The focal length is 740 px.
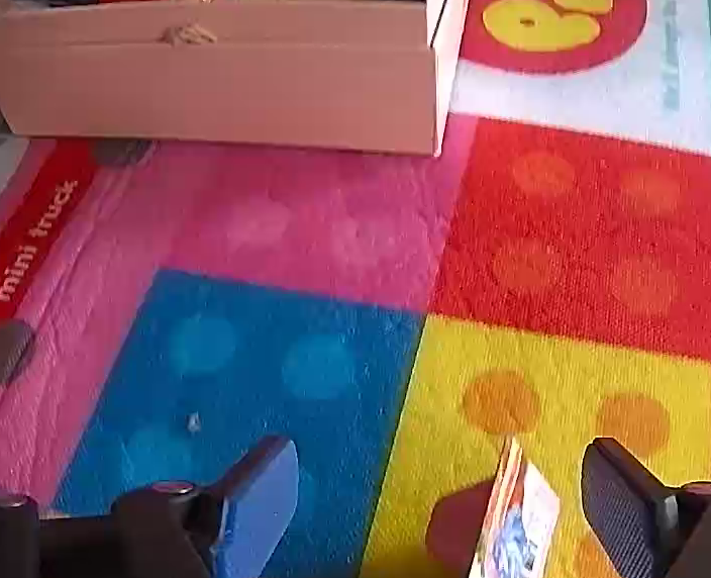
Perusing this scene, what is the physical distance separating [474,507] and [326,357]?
6.8cm

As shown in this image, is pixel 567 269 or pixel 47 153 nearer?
pixel 567 269

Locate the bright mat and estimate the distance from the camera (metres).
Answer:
(629,237), 0.257 metres

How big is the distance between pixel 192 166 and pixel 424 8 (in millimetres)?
117

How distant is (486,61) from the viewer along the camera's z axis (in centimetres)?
31.8

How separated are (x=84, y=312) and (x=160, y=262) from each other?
0.111 feet

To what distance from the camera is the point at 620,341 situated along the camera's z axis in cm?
23.4

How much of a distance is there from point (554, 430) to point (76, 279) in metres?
0.18

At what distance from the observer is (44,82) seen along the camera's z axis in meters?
0.29

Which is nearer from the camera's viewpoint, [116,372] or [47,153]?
[116,372]

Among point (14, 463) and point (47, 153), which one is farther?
point (47, 153)

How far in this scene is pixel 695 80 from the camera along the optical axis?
0.995 ft

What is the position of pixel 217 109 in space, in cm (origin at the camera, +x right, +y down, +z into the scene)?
(-5.5, -7.0, 28.7)

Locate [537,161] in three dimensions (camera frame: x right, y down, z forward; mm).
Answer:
(70, -49, 281)

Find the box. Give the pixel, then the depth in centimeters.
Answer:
(224, 65), 26.7 centimeters

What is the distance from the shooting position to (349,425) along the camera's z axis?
22.8 cm

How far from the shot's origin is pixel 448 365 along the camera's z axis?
23.7 centimetres

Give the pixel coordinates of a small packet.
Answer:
(509, 561)

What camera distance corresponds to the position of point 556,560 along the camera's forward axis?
0.20 metres

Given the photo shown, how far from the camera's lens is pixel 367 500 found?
0.703 ft
